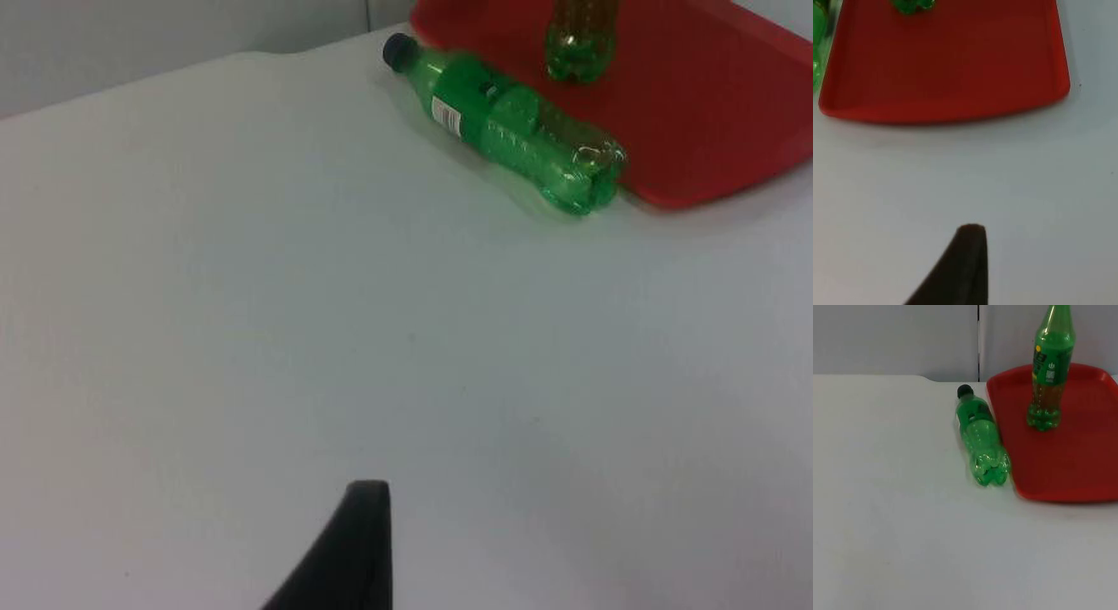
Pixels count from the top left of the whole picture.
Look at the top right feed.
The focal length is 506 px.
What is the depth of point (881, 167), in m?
0.473
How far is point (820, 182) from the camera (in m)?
0.466
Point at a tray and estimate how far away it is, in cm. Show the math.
Position in the image: (976, 46)
Endpoints: (838, 23), (1057, 7)
Span in pixels = sqrt((1057 - 838)^2 + (23 - 7)^2) = 220 px
Actual span ≈ 25.5 cm
Distance = focal length * actual span / span in pixels = 506 * 25.5 / 220 = 58.6 cm
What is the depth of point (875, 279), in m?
0.403
